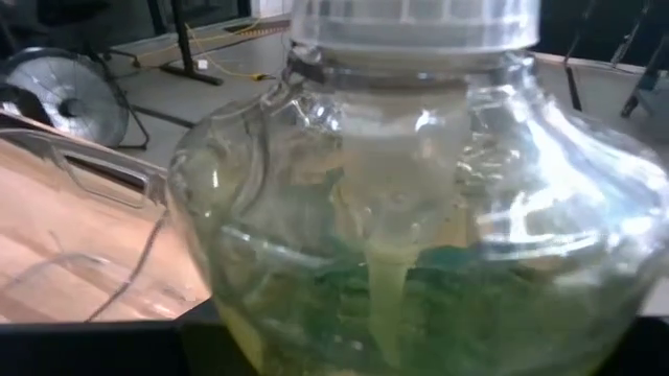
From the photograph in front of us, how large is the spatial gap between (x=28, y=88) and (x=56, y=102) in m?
0.112

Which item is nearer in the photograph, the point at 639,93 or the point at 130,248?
the point at 130,248

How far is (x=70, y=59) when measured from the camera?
1644 millimetres

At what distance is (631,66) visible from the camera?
11.857 ft

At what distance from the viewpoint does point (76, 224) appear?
0.307 meters

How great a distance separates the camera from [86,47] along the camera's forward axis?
9.694 feet

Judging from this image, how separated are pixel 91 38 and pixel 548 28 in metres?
4.611

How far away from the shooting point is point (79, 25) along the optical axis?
2.875m

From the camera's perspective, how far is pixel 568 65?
3.827 m

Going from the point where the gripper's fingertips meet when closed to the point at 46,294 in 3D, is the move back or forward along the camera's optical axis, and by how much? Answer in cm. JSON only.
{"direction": "forward", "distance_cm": 13.8}

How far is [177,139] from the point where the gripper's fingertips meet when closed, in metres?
2.253

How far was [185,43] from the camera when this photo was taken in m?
2.917

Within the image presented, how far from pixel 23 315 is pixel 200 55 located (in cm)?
367.6

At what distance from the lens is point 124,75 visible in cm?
294.1

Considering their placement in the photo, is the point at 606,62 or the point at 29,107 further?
the point at 606,62

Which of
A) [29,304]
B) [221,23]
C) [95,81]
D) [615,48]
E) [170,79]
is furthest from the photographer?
[221,23]

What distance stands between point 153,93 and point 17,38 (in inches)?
47.61

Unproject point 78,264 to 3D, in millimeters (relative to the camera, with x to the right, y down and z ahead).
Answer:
(-212, 61, 270)

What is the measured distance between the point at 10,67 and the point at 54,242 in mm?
1784

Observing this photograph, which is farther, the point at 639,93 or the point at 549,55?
the point at 549,55

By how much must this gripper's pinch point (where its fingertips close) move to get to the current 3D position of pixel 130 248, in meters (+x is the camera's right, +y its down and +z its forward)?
(-0.192, 0.032, 0.179)

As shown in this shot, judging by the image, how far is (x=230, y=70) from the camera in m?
3.183

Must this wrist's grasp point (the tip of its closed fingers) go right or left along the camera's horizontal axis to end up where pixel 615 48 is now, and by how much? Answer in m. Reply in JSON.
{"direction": "right", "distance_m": 2.905}

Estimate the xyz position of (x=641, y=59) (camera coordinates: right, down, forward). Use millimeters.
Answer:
(3160, -1368, 3543)

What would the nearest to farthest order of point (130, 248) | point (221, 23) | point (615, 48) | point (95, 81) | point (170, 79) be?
point (130, 248), point (95, 81), point (170, 79), point (615, 48), point (221, 23)

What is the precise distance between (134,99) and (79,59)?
0.901 m

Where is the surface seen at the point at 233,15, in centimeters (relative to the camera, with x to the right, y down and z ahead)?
(-151.7, -243.9, 473.2)
